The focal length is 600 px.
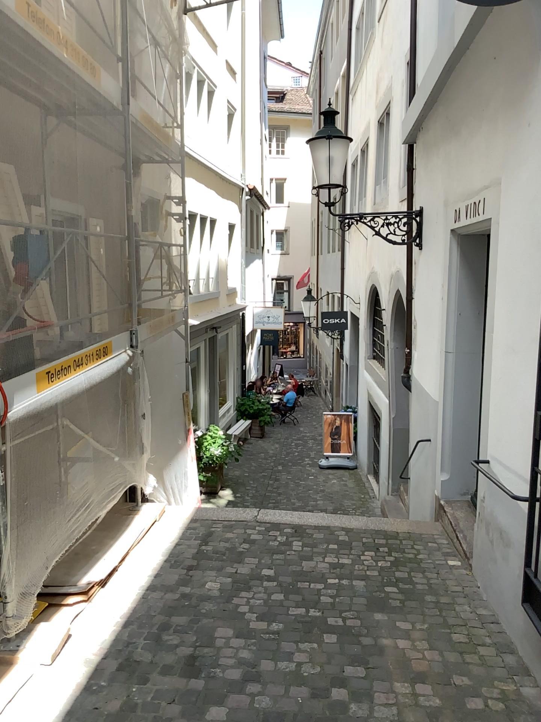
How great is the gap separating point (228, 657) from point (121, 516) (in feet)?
6.37

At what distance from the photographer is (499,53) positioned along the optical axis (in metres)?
3.32

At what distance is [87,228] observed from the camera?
4.07 metres

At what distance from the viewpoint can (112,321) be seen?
472 centimetres

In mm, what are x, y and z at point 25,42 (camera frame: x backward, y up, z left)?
(-3107, 1634, 1272)

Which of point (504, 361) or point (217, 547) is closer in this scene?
point (504, 361)

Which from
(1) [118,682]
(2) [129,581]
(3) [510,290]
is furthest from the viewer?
(2) [129,581]

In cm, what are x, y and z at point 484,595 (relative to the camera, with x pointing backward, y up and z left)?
(-370, -145, -131)

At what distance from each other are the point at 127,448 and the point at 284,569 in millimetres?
1615

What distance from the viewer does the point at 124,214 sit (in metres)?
4.86

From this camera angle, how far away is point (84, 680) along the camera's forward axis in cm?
278

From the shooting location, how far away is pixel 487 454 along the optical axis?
369 cm

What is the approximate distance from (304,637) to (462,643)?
835 millimetres

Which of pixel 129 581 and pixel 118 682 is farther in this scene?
pixel 129 581

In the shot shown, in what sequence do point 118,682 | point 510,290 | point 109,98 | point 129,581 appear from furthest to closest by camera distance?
1. point 109,98
2. point 129,581
3. point 510,290
4. point 118,682

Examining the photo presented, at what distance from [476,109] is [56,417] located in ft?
10.6

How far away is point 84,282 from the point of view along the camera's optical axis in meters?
4.04

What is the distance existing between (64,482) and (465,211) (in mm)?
3276

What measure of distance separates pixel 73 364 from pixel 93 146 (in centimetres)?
150

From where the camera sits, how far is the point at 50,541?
3352mm

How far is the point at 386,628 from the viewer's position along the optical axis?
3.33m

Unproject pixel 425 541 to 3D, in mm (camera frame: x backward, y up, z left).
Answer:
(-4809, -1459, -1230)
